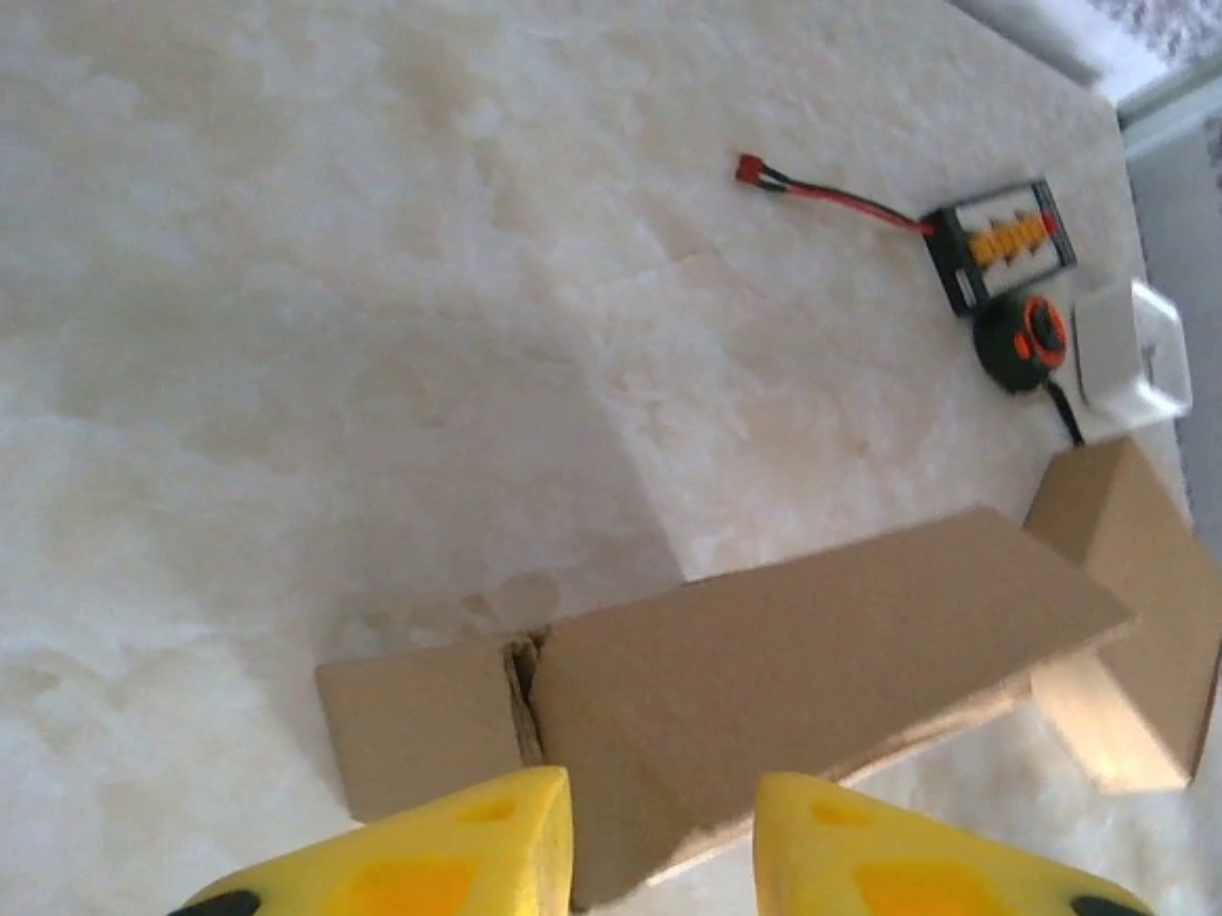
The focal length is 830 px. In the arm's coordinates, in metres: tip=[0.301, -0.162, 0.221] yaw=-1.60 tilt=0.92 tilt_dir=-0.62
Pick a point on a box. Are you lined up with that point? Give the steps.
Box: pixel (826, 661)
Going straight down, the gripper lands at: (267, 757)
Error right in the image ~ 0.062 m
Error up in the image ~ 0.023 m
Image right, in the arm's axes = (cos(yaw), sin(yaw)) = (cos(-1.60), sin(-1.60)) = (-0.029, -1.000)
Image up, in the arm's axes = (-sin(yaw), cos(yaw)) = (1.000, -0.029)
Move = error right * image right + error up * image up = 0.062 * (-0.029, -1.000) + 0.023 * (1.000, -0.029) = (0.021, -0.063) m
New position = tip + move = (0.301, -0.162) + (0.021, -0.063) = (0.322, -0.225) m
Distance to move = sqrt(0.021**2 + (-0.063)**2) = 0.066 m
Lined up (within 0.02 m)? 0.066 >= 0.02, so no
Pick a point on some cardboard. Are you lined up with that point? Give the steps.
Cardboard: pixel (1128, 703)
Going straight down, the gripper lands at: (267, 757)
Error right in the image ~ 0.422 m
Error up in the image ~ 0.027 m
Image right, in the arm's axes = (cos(yaw), sin(yaw)) = (cos(-1.60), sin(-1.60)) = (-0.029, -1.000)
Image up, in the arm's axes = (-sin(yaw), cos(yaw)) = (1.000, -0.029)
Move = error right * image right + error up * image up = 0.422 * (-0.029, -1.000) + 0.027 * (1.000, -0.029) = (0.015, -0.423) m
New position = tip + move = (0.301, -0.162) + (0.015, -0.423) = (0.316, -0.585) m
Distance to move = sqrt(0.015**2 + (-0.423)**2) = 0.423 m
Lined up (within 0.02 m)? 0.423 >= 0.02, so no
